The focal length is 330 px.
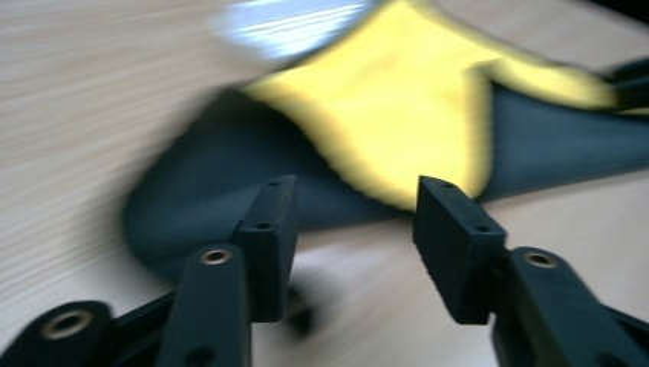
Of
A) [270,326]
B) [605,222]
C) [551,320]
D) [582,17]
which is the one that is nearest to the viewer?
[551,320]

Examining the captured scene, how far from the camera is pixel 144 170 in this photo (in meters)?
0.18

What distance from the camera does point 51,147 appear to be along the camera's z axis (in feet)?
0.61

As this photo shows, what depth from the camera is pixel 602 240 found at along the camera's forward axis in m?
0.19

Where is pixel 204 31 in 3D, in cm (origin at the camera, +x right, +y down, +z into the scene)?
(-10.5, -13.3, 28.7)

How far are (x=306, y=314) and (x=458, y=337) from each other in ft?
0.23

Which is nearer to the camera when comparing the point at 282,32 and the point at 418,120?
the point at 418,120

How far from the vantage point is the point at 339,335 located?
0.466ft

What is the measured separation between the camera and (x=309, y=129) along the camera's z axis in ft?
0.72

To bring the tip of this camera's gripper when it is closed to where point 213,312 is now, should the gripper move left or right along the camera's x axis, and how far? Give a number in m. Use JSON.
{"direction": "left", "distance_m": 0.027}

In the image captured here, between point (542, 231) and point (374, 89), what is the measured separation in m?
0.15

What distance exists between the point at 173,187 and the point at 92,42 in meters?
0.17

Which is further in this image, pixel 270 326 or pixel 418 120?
pixel 418 120

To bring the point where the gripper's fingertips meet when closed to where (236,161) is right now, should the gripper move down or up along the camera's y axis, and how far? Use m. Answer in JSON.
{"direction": "up", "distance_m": 0.021}

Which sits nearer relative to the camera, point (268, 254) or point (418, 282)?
point (268, 254)

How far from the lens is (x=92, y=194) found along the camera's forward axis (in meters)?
0.17

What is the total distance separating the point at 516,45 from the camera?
34.9 cm

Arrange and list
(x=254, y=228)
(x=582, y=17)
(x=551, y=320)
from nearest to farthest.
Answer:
(x=551, y=320) < (x=254, y=228) < (x=582, y=17)

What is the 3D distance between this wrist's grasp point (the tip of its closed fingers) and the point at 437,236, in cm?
3.4

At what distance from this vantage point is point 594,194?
21.7 cm

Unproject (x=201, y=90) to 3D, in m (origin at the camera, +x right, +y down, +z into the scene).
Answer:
(-0.087, -0.066, 0.234)

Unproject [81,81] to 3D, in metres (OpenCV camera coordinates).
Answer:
(-0.166, -0.070, 0.225)

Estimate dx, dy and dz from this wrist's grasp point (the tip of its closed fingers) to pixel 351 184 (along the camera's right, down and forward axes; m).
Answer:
(0.006, -0.007, 0.081)

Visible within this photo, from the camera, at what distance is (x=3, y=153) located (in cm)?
18.0

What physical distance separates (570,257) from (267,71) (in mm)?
230

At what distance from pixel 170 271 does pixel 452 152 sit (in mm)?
186
